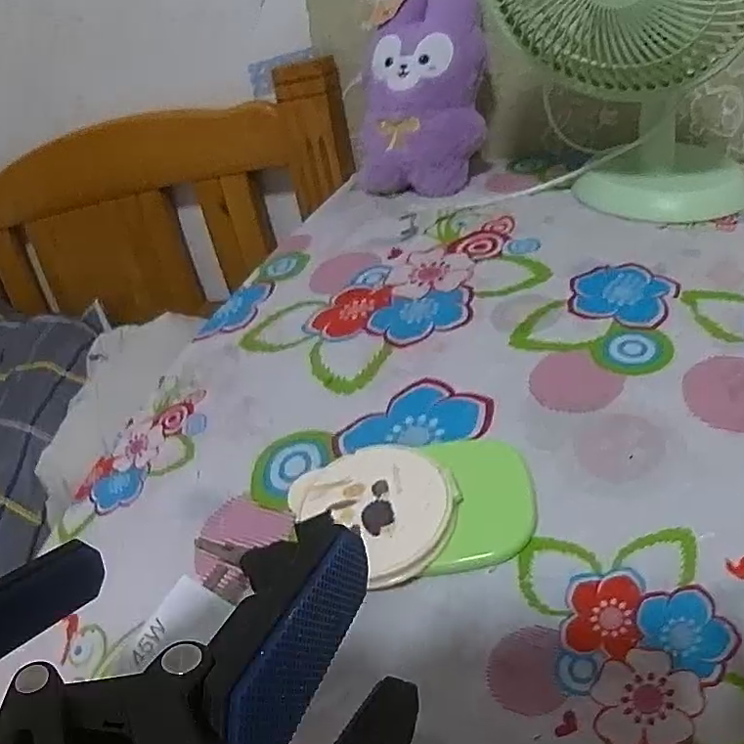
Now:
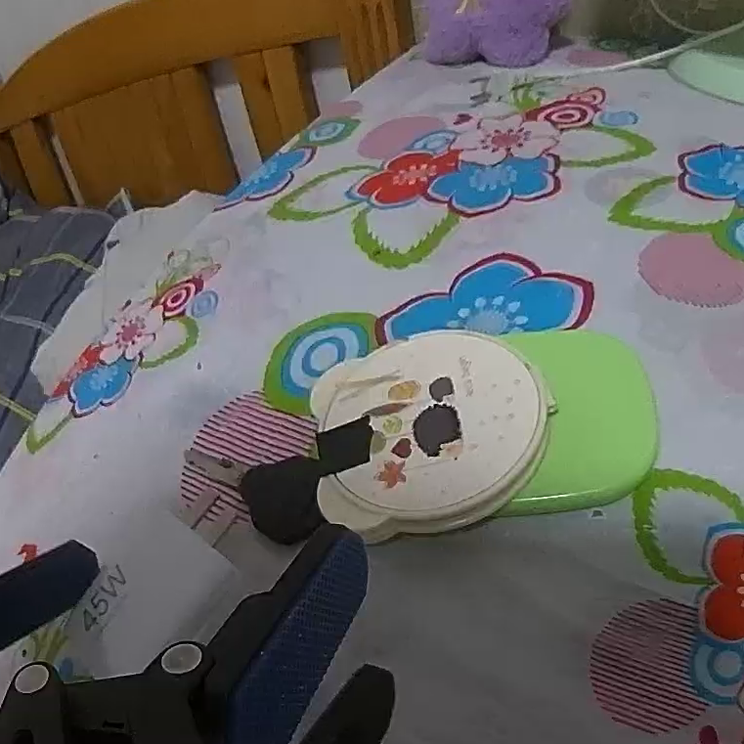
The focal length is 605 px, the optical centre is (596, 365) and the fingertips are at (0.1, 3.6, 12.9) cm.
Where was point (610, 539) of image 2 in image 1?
[501, 587]
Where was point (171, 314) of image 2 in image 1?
[170, 432]
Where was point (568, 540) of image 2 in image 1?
[471, 589]
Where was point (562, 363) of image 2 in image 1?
[466, 465]
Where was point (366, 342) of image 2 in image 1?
[325, 455]
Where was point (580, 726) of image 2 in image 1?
[481, 713]
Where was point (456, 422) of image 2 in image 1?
[390, 511]
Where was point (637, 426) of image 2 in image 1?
[519, 508]
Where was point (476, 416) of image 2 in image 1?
[404, 507]
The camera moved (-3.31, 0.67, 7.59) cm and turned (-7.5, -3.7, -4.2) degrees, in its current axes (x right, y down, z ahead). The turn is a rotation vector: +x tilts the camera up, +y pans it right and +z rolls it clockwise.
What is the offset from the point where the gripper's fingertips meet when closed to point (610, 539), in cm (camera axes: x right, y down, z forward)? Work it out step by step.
Match in image 1: (501, 587)
Lens distortion: too large to triangulate
Depth ≈ 17.0 cm
Right of the camera = (x - centre x) × depth / focal length = (610 - 596) × 17.0 / 605 = 0.4 cm
Down from the camera = (y - centre y) × depth / focal length = (539 - 365) × 17.0 / 605 = 4.9 cm
From the fingertips = (right, down, depth) - fingertips = (0.4, 4.9, 17.0) - (0.1, 3.6, 12.9) = (0.3, 1.3, 4.1) cm
Between the fingers? no
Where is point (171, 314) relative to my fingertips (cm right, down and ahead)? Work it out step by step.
Match in image 1: (170, 432)
Lens distortion: too large to triangulate
Depth ≈ 24.3 cm
Right of the camera ≈ -20.9 cm
Down from the camera ≈ -2.5 cm
From the fingertips = (right, down, depth) - fingertips = (-20.9, -2.5, 24.3) - (0.1, 3.6, 12.9) = (-21.0, -6.1, 11.4) cm
Between the fingers? no
